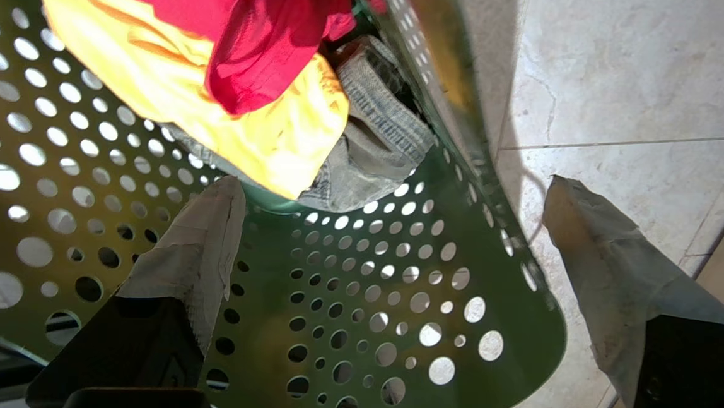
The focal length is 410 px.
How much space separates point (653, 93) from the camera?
0.49 metres

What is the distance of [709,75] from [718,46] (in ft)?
0.11

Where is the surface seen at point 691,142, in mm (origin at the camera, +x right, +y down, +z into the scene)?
(433, -81, 527)

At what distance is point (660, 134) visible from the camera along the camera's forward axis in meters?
0.52

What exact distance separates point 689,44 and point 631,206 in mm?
221

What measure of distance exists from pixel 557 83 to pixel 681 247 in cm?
37.8

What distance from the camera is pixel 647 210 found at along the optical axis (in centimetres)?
58.4

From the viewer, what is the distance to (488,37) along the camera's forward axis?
0.44m

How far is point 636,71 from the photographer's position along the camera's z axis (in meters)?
0.47

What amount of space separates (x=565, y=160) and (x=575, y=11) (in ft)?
0.60

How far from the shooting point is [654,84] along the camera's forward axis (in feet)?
1.58

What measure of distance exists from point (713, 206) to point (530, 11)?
1.402ft

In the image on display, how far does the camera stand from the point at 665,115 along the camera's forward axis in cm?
50.3

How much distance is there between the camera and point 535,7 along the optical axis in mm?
425

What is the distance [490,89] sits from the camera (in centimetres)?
47.0

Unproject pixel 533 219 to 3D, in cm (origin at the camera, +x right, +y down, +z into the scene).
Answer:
(24.5, 2.2, 57.8)

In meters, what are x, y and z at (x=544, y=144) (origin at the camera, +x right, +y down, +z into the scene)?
(0.232, -0.075, 0.515)

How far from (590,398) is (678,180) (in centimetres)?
53.3
